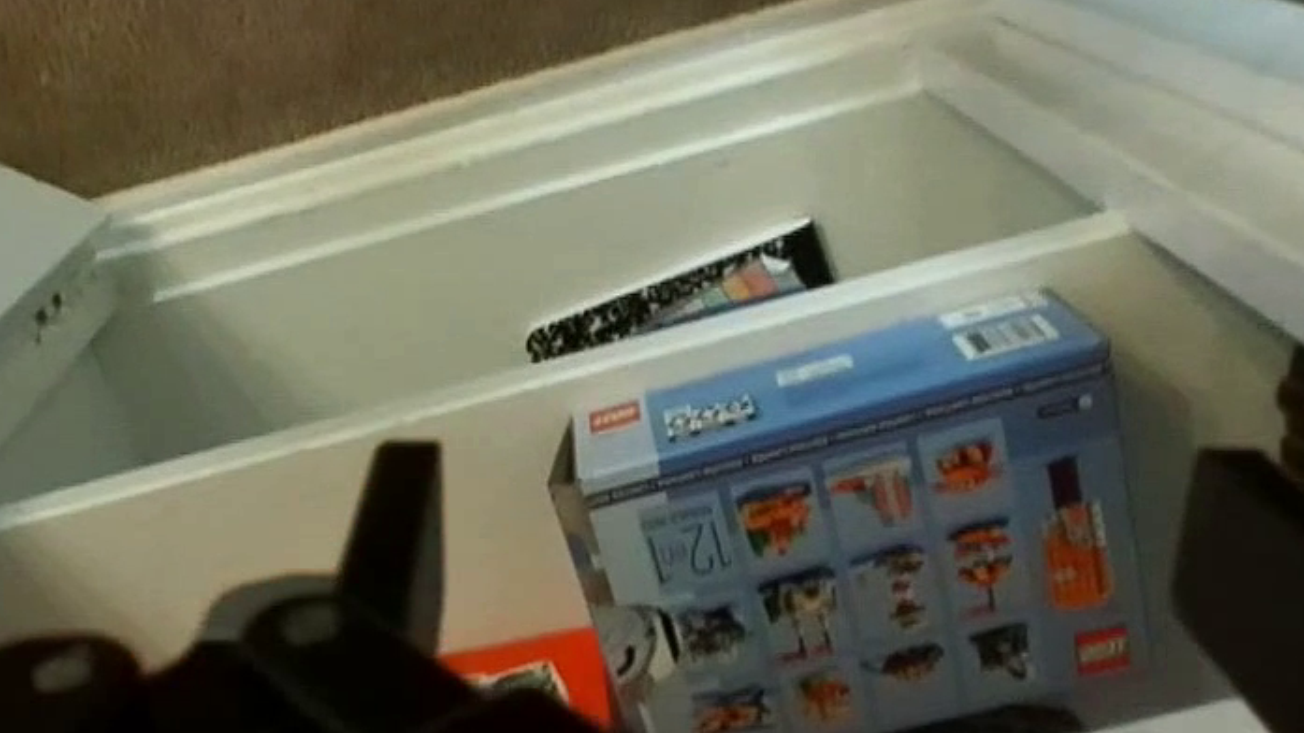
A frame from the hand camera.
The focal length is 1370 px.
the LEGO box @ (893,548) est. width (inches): 7.9
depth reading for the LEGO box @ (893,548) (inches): 19.7
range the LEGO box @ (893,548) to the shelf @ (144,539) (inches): 11.8
